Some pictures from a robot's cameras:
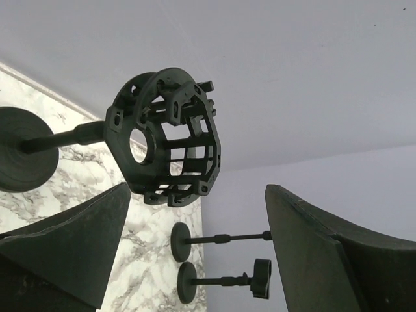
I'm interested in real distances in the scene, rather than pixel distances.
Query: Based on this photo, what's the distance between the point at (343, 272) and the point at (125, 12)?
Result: around 318 mm
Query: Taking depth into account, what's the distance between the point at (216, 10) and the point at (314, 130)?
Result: around 453 mm
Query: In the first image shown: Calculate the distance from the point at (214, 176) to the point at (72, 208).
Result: around 140 mm
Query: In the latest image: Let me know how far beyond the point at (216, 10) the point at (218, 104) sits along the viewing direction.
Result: around 204 mm
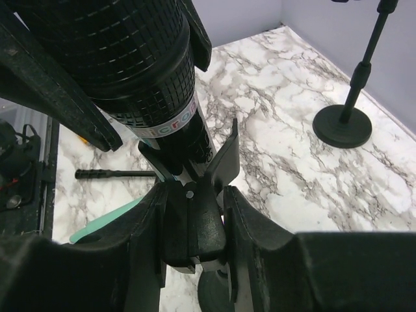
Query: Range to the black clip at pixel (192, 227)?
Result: around 109 mm
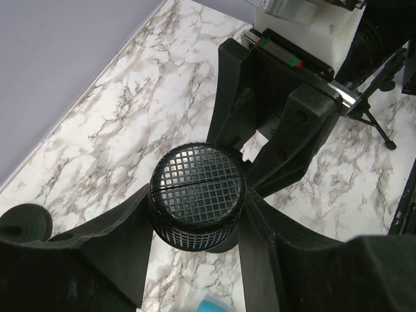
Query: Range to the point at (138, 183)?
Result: around 521 mm
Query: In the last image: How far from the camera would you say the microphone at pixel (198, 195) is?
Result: around 119 mm
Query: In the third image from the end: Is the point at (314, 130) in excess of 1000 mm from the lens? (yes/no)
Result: no
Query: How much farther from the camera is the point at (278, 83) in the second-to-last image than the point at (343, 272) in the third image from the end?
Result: 562 mm
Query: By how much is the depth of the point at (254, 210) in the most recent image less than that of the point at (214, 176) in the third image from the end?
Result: 119 mm
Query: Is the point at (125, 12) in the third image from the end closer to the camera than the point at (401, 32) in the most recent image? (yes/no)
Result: no
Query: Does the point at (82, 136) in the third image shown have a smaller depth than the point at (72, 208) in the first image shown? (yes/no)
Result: no
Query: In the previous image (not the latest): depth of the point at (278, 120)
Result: around 557 mm
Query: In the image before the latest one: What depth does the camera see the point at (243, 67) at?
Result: around 683 mm
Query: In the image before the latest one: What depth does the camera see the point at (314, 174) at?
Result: around 467 mm
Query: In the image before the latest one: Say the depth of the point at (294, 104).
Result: around 577 mm
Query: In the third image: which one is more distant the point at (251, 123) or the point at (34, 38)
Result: the point at (34, 38)
